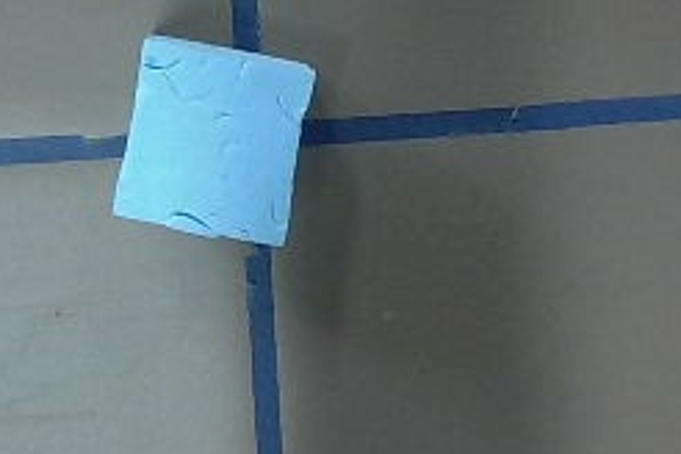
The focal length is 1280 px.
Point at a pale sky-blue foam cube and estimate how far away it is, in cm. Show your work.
Pixel: (209, 164)
Edge pixels: (197, 234), (231, 52)
Size in the image = √((231 - 197)² + (234 - 52)²) = 185 px
True size ≈ 6.2 cm
Depth = focal length · true size / size in the image = 1280 · 6.2 / 185 = 42.9 cm
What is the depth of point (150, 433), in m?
0.503
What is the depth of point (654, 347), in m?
0.504
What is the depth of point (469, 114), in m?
0.491
